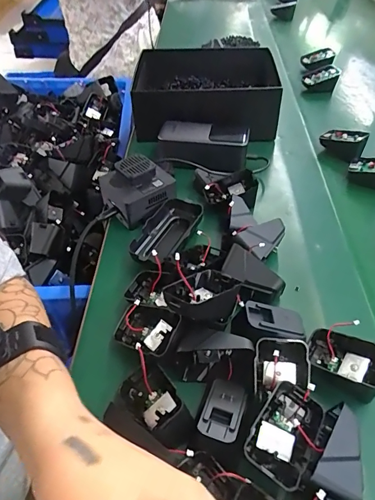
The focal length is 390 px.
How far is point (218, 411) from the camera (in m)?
0.300
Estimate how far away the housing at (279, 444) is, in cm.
28.8
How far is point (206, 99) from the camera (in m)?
0.618
